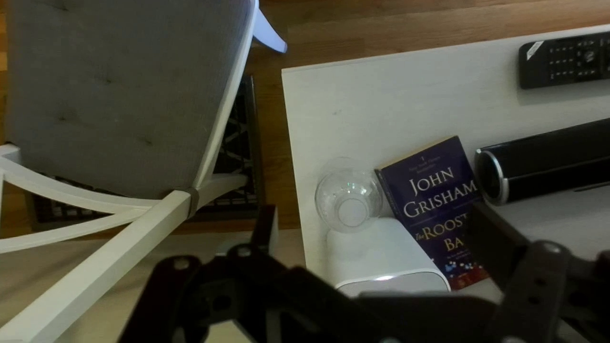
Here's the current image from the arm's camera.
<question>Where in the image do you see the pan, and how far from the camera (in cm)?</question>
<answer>I can't spot any pan.</answer>
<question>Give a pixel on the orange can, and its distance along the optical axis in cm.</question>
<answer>I don't see the orange can anywhere in the frame.</answer>
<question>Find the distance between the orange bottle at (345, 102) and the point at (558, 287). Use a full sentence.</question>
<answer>I can't spot any orange bottle.</answer>
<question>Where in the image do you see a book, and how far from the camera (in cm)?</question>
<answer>(431, 204), 44.3 cm</answer>
